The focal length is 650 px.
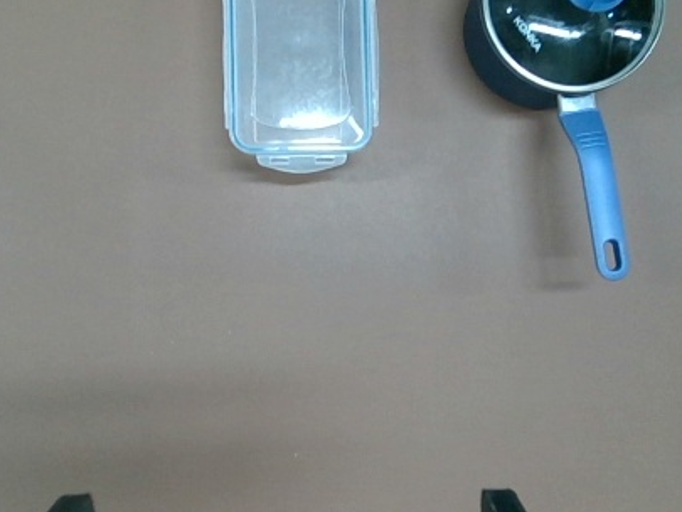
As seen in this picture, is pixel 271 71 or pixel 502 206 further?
pixel 502 206

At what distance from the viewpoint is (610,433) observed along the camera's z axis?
67.2 centimetres

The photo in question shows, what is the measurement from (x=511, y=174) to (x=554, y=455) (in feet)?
0.960

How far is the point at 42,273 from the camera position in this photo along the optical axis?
2.097 ft

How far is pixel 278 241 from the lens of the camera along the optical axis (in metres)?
0.654

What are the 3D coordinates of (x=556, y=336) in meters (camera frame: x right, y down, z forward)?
(0.221, 0.082, 0.670)

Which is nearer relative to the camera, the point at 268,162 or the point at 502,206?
the point at 268,162

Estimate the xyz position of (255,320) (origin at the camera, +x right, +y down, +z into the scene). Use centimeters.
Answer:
(-8.6, 6.5, 65.1)

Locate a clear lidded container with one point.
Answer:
[298, 49]

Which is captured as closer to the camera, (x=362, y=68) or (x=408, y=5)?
(x=362, y=68)

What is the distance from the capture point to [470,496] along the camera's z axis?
662 mm

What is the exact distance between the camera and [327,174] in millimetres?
658

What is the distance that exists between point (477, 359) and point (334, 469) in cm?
18.2

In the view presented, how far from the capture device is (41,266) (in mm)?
639

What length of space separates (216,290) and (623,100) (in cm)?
46.1

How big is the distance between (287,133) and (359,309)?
18.7cm

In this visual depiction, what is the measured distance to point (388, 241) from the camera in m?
0.660

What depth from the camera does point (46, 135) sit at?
2.102 feet
